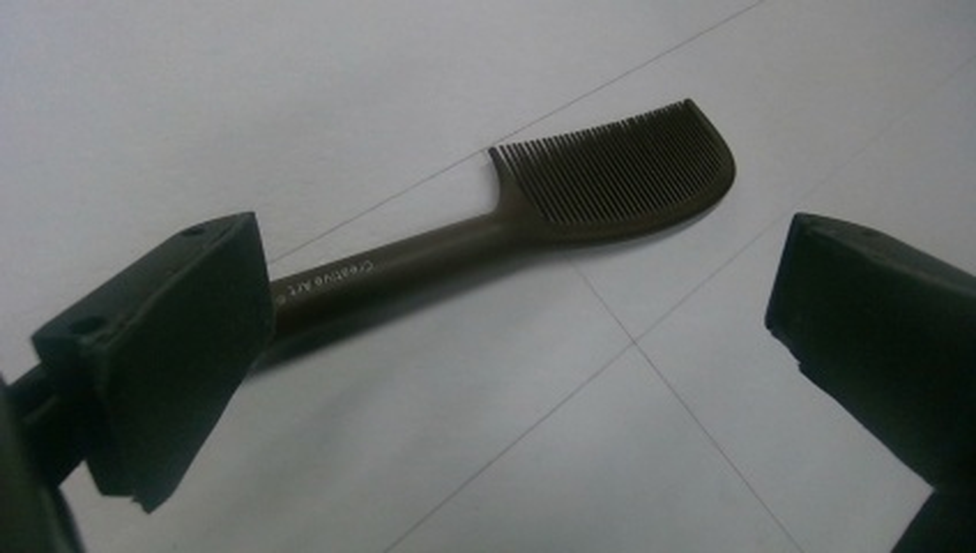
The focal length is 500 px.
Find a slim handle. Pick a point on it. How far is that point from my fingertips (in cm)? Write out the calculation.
Where the fingertips would meet: pixel (510, 255), depth ≈ 10.8 cm
Slim handle: pixel (353, 284), depth ≈ 14.9 cm
Ahead = object depth − fingertip depth = 14.9 − 10.8 = 4.1 cm
Right of the fingertips ≈ -4.5 cm
Down from the fingertips ≈ 0.7 cm
Total distance = √(ahead² + right² + down²) = √(4.1² + (-4.5)² + 0.7²) = 6.1 cm
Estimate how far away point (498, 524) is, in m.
0.149
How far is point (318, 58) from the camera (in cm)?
19.6
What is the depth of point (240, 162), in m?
0.174
